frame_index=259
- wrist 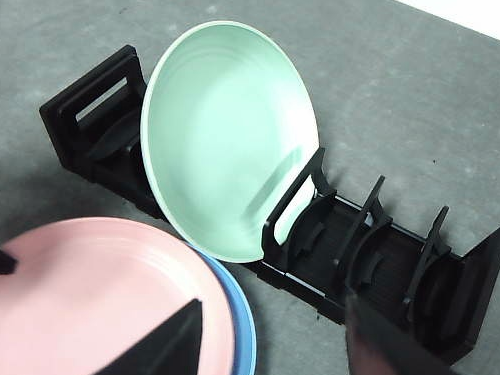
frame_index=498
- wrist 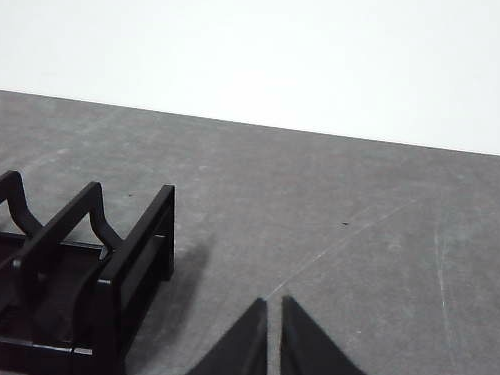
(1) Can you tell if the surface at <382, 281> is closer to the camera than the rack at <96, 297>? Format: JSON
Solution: {"estimate": false}
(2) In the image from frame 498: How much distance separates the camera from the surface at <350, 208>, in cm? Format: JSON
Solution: {"estimate_cm": 49.7}
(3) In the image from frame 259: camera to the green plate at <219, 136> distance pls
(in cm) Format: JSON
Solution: {"estimate_cm": 40.0}
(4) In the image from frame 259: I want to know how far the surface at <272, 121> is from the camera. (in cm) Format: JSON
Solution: {"estimate_cm": 44.4}
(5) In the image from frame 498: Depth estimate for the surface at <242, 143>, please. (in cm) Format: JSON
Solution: {"estimate_cm": 64.9}
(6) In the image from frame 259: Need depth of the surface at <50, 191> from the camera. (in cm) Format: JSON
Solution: {"estimate_cm": 45.3}
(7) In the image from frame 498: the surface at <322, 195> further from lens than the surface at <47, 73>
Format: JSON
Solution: {"estimate": false}
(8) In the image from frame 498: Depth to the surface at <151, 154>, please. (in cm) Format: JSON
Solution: {"estimate_cm": 57.6}
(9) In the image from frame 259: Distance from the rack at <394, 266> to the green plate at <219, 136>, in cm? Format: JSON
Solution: {"estimate_cm": 20.1}
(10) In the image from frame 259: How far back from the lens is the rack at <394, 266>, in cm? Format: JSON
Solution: {"estimate_cm": 41.4}
